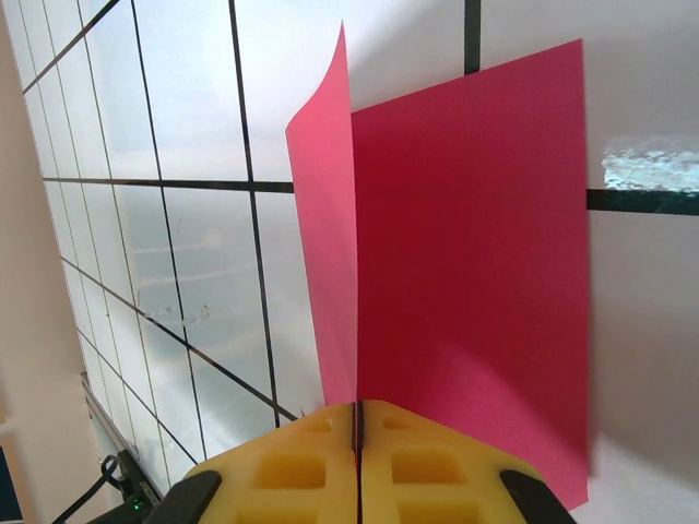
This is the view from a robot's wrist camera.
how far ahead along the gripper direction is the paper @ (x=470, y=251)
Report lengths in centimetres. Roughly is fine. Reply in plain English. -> Projected onto the approach axis, the distance from the fingertips to the paper @ (x=470, y=251) comes to 3 cm.
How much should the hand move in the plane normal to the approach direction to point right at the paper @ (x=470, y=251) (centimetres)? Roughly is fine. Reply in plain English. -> Aligning the claw with the paper @ (x=470, y=251) in the gripper's frame takes 3 cm to the right and 3 cm up.
